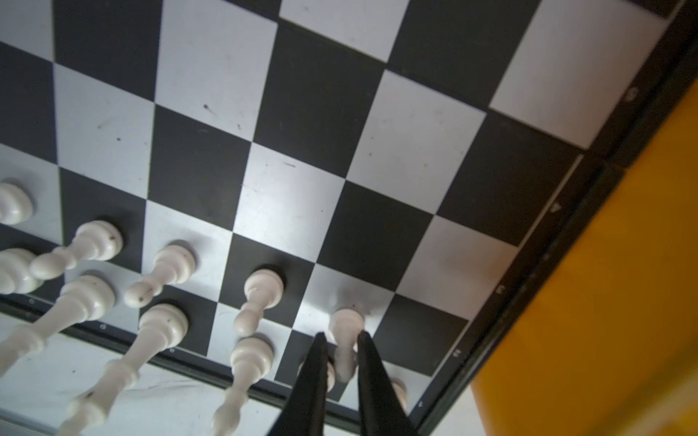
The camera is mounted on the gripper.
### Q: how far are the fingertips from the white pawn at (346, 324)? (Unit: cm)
0.8 centimeters

